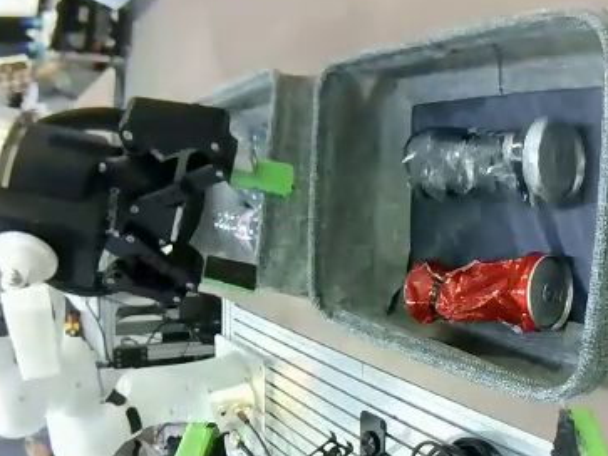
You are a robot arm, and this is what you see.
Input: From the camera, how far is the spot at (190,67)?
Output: 1.087 meters.
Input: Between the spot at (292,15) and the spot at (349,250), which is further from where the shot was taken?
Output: The spot at (292,15).
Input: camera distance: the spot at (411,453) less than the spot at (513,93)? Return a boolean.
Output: False
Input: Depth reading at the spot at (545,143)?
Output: 0.359 meters.
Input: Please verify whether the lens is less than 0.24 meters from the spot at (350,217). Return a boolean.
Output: False
